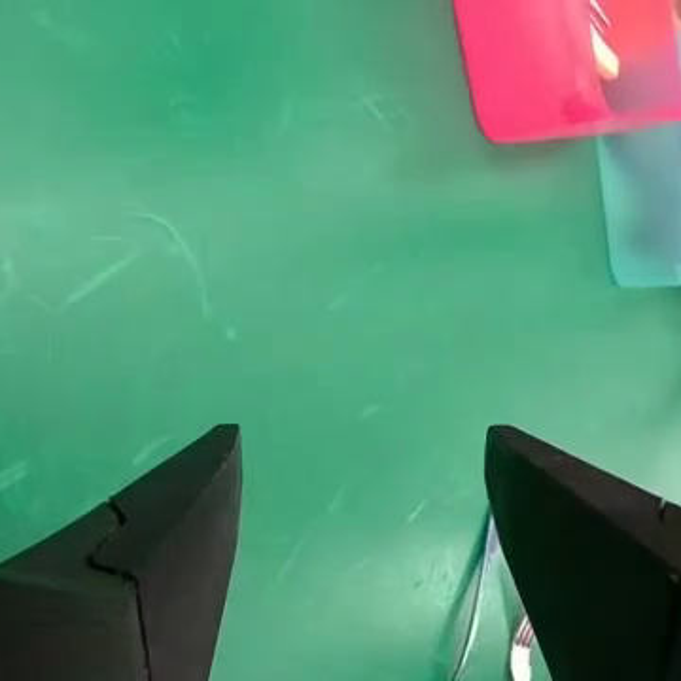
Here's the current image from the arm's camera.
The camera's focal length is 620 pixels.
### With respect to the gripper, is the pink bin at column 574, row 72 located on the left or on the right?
Should be right.

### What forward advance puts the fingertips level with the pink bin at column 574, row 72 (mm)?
225 millimeters.

